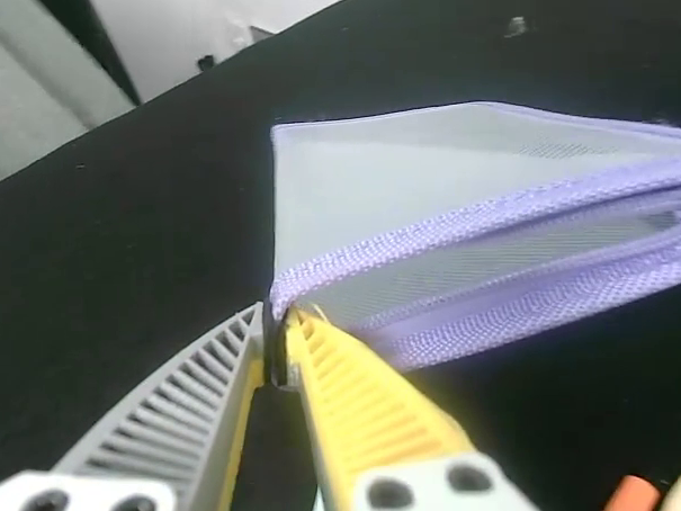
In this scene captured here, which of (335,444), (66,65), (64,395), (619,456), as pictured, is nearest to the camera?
(335,444)

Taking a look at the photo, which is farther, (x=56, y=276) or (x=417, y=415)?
(x=56, y=276)

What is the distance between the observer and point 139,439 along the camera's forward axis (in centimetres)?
9.0

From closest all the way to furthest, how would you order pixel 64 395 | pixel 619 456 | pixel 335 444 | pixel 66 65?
pixel 335 444, pixel 619 456, pixel 64 395, pixel 66 65

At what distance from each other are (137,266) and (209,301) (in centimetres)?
5.7

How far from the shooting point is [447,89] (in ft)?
1.103

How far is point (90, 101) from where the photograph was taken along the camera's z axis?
614 millimetres

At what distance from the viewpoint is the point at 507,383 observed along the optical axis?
214mm

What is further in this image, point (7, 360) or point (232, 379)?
point (7, 360)

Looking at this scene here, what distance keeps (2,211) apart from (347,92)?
24.7 cm

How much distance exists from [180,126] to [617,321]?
28.9cm

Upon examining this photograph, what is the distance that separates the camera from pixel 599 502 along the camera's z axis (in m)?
0.173

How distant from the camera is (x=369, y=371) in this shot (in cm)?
10.7

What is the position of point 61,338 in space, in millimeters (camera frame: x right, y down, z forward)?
(-167, 49, 304)

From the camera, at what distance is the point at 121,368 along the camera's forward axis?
283 mm

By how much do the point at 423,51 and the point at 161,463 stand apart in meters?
0.331

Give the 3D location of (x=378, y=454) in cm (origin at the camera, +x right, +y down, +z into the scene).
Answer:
(0.7, 3.4, 8.8)

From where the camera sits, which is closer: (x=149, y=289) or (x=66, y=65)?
(x=149, y=289)

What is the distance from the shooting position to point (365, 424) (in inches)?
3.73

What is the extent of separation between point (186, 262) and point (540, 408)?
0.211 meters

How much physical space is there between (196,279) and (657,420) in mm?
237

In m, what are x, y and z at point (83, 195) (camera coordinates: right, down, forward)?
(-0.173, -0.041, 0.342)

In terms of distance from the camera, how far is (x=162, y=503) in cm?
7.1
